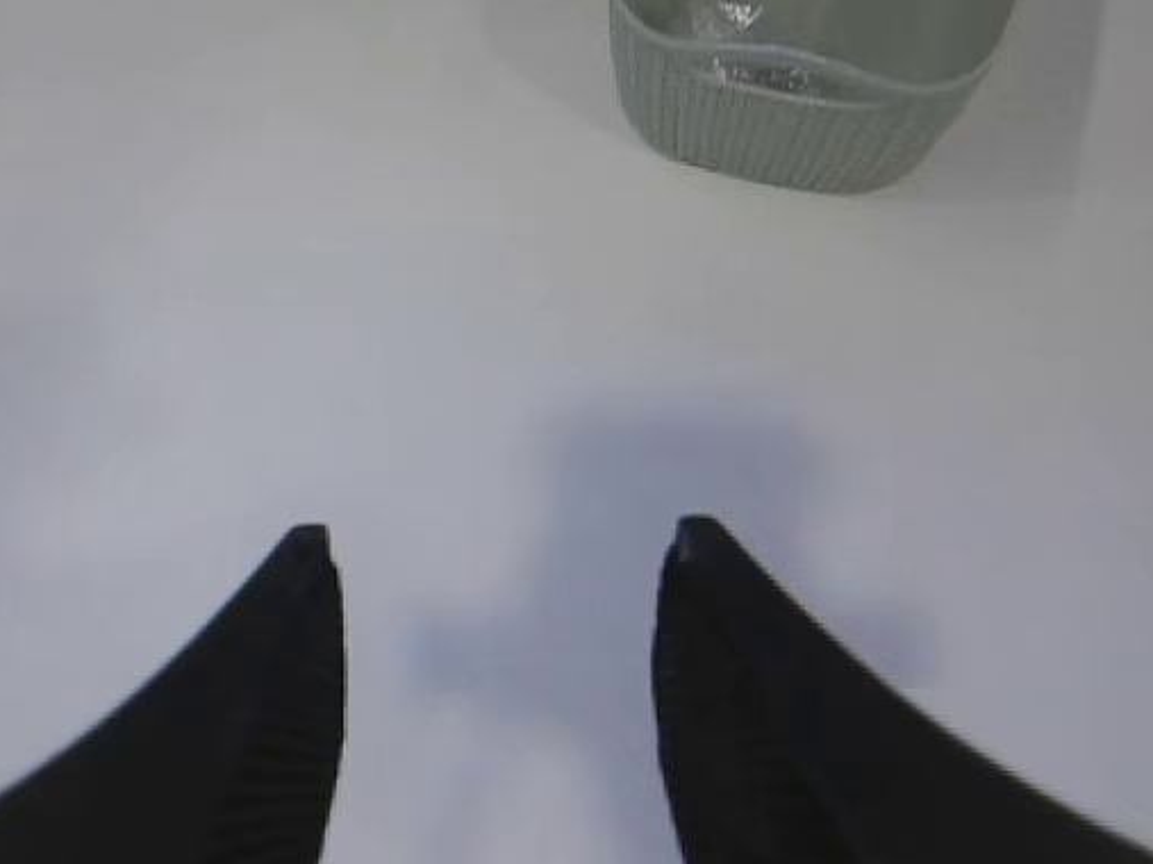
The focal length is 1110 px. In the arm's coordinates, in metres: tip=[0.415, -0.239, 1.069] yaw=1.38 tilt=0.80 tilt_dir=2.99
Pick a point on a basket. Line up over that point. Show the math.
Basket: at (840, 137)
Where the gripper would land: (513, 693)
Offset right in the image ≈ 0.133 m
Offset up in the image ≈ 0.206 m
Image right, in the arm's axes = (cos(yaw), sin(yaw)) = (cos(1.38), sin(1.38)) = (0.190, 0.982)
Image up, in the arm's axes = (-sin(yaw), cos(yaw)) = (-0.982, 0.190)
Move = offset right × image right + offset up × image up = 0.133 × (0.190, 0.982) + 0.206 × (-0.982, 0.190) = (-0.177, 0.170) m
Goal = tip + move = (0.415, -0.239) + (-0.177, 0.170) = (0.238, -0.069) m
Distance to move = √((-0.177)² + 0.170²) = 0.245 m
Lined up before moving (within 0.02 m)? 0.245 ≥ 0.02, so no
